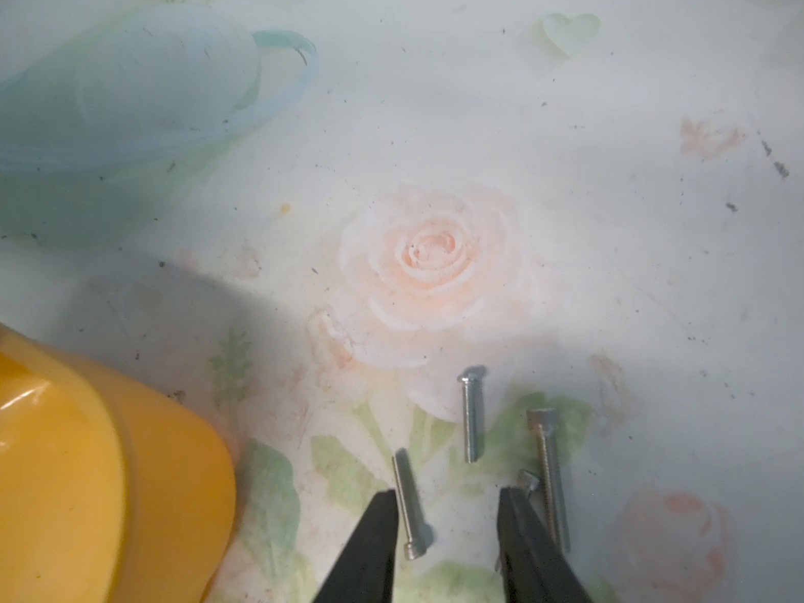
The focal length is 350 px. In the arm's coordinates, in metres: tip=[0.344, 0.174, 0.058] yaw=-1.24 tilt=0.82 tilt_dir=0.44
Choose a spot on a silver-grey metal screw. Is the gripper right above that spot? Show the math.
Silver-grey metal screw: at (415, 548)
Going straight down, the gripper lands at: (455, 484)
Error right in the picture ≈ -0.016 m
Error up in the picture ≈ -0.021 m
Picture right, in the arm's axes = (cos(yaw), sin(yaw)) = (cos(-1.24), sin(-1.24)) = (0.325, -0.946)
Picture up, in the arm's axes = (-sin(yaw), cos(yaw)) = (0.946, 0.325)
Move = error right × picture right + error up × picture up = -0.016 × (0.325, -0.946) + (-0.021) × (0.946, 0.325) = (-0.025, 0.008) m
Target = tip + move = (0.344, 0.174) + (-0.025, 0.008) = (0.319, 0.182) m
Distance to move = √((-0.025)² + 0.008²) = 0.026 m
Lined up (within 0.02 m)? 0.026 ≥ 0.02, so no
